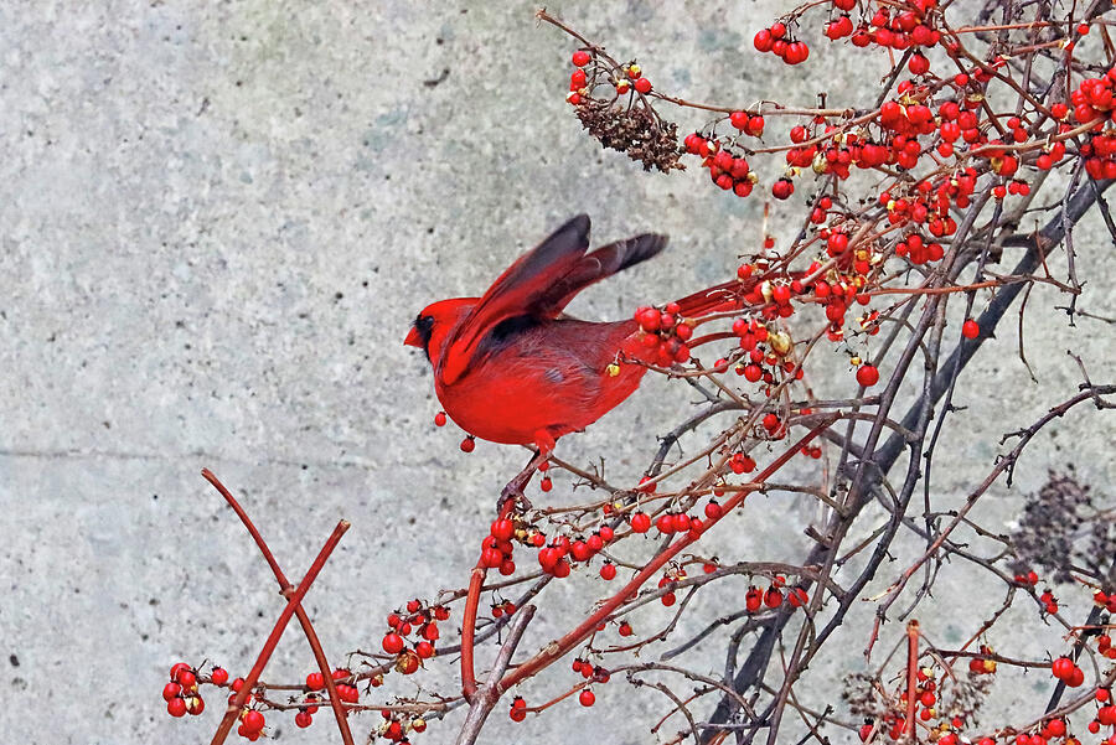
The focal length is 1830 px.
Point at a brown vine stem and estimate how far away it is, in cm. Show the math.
Pixel: (646, 573)
Edge pixels: (505, 687), (835, 417)
Size in the image = sqrt((835 - 505)^2 + (687 - 417)^2) = 426 px
Real size: about 21.5 cm
Distance = focal length * real size / size in the image = 1830 * 21.5 / 426 = 92.4 cm
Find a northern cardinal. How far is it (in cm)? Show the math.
Pixel: (541, 343)
Edge pixels: (439, 398), (729, 284)
Size in the image = sqrt((729 - 439)^2 + (398 - 284)^2) = 312 px
Real size: about 19.9 cm
Distance = focal length * real size / size in the image = 1830 * 19.9 / 312 = 116.7 cm
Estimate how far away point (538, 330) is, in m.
1.207
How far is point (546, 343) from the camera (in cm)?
119.7
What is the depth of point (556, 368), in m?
1.178
